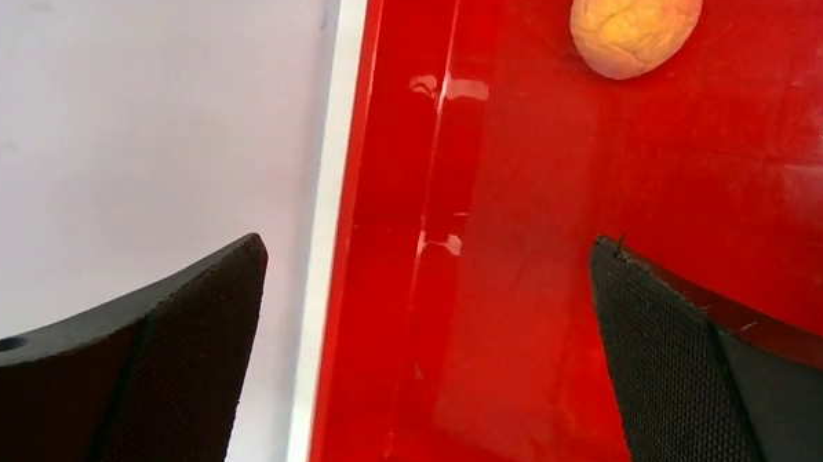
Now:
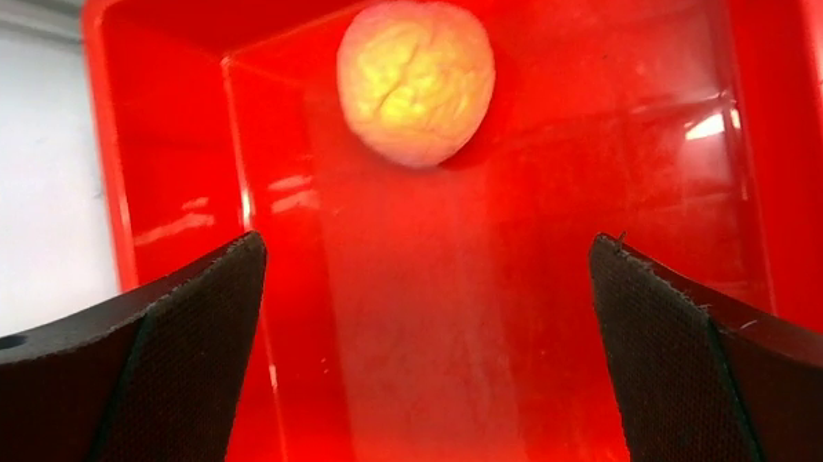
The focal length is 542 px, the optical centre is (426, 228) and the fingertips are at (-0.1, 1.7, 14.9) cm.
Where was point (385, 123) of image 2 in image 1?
[601, 36]
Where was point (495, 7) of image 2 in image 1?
out of view
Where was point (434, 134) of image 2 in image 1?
[634, 55]
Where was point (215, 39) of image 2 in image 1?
out of view
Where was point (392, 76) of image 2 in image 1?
[624, 1]
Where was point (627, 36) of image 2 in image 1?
[820, 21]
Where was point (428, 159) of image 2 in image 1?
[618, 73]
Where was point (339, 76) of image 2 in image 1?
out of view
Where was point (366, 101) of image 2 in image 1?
[595, 14]
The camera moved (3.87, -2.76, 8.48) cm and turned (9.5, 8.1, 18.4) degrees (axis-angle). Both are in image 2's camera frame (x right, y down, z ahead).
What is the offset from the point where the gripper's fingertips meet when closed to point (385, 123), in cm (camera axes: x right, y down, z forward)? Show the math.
Match in image 1: (601, 36)
Lens distortion: small
With the camera's turn undone = (601, 36) rotated by (-9.5, -8.1, -18.4) degrees = (465, 105)
Disparity in x = 465 - 385 = 80 px
Pixels from centre = 465 - 426 = 39 px
Depth = (focal length * move right - pixels from centre * move ahead) / disparity = (542 * 3.87 - 39 * 8.48) / 80 = (2097.54 - 330.72) / 80 = 1766.82 / 80 = 22.1 cm
Right of the camera = (x - centre x) * depth / focal length = (385 - 426) * 22.1 / 542 = -1.7 cm
Down from the camera = (y - centre y) * depth / focal length = (123 - 228) * 22.1 / 542 = -4.3 cm
Offset = (right, down, depth) - fingertips = (-1.7, -4.3, 22.1) - (-0.1, 1.7, 14.9) = (-1.6, -6.0, 7.2) cm
If I closed now, would that point be between the fingertips? no
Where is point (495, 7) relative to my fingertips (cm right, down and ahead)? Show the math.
Match in image 1: out of view, so can't triangulate
Depth ~ 24.6 cm
Right of the camera = (x - centre x) * depth / focal length = (495 - 426) * 24.6 / 542 = 3.1 cm
Down from the camera = (y - centre y) * depth / focal length = (7 - 228) * 24.6 / 542 = -10.0 cm
Offset = (right, down, depth) - fingertips = (3.1, -10.0, 24.6) - (-0.1, 1.7, 14.9) = (3.2, -11.7, 9.7) cm
If I closed now, would that point be between the fingertips? no
